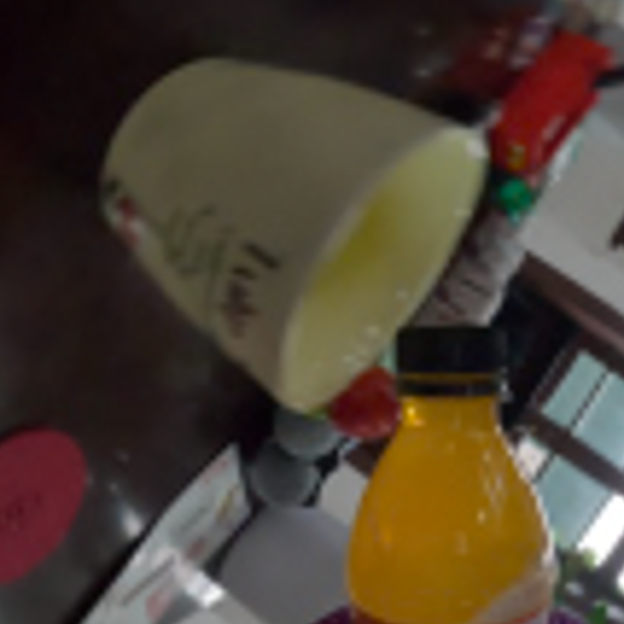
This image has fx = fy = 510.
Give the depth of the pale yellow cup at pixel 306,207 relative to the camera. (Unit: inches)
4.2 in.
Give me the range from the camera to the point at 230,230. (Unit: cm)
11.6 cm.
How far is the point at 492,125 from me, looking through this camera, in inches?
15.6 in.
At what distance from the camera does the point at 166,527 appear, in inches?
13.0 in.
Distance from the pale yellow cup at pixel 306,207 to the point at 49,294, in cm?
10.0 cm.
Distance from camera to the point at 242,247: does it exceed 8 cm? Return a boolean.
True
